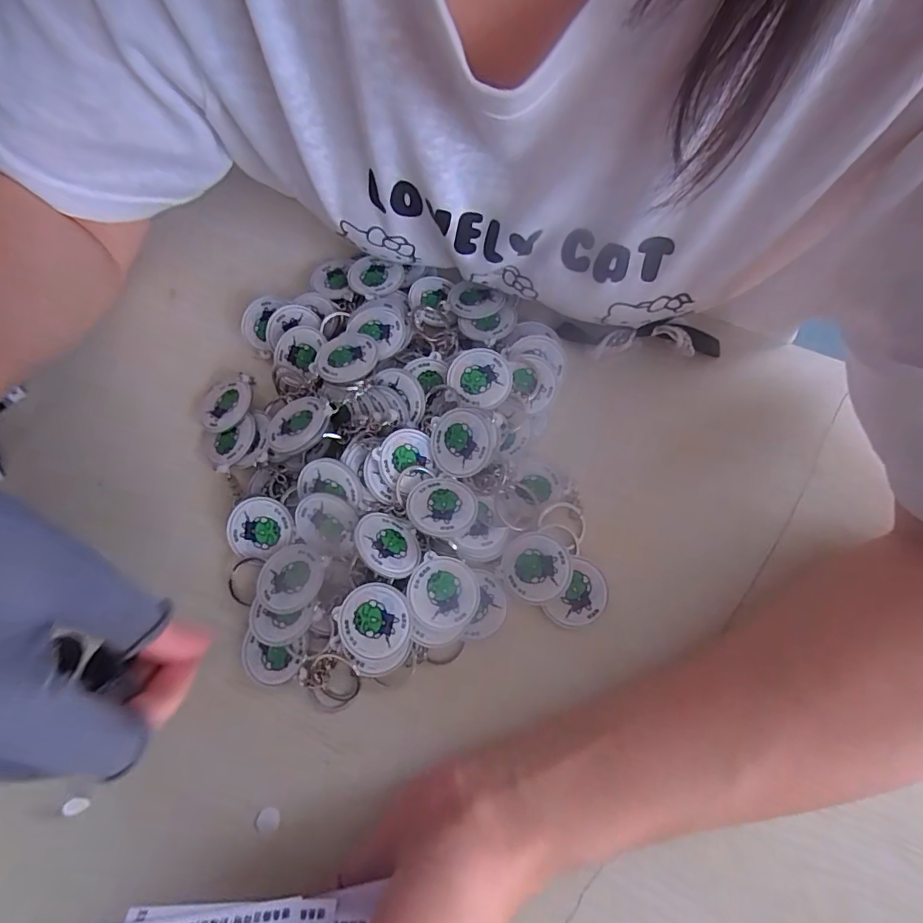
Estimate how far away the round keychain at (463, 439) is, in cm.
25.8
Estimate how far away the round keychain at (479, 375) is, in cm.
27.2
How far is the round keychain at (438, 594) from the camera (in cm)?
24.0
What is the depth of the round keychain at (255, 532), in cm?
26.2
